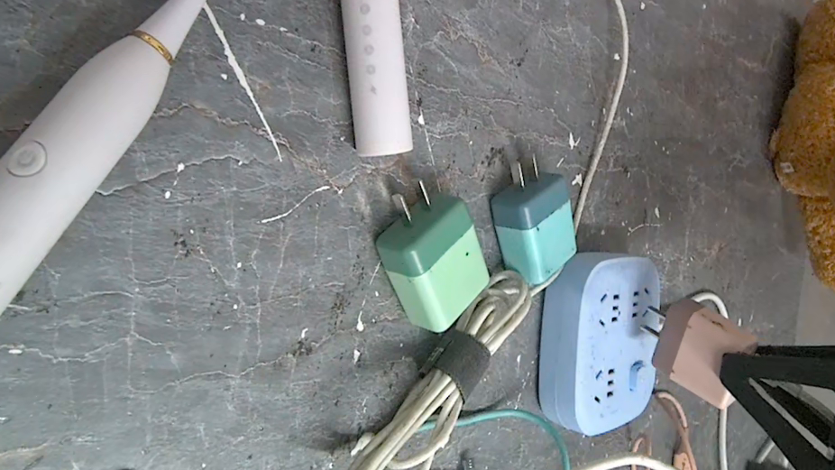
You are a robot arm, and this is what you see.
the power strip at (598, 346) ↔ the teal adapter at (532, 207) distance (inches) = 3.9
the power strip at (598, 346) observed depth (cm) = 35.3
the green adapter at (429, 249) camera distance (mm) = 263
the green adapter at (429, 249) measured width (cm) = 4.5
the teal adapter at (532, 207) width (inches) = 1.7
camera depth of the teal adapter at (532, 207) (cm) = 31.3
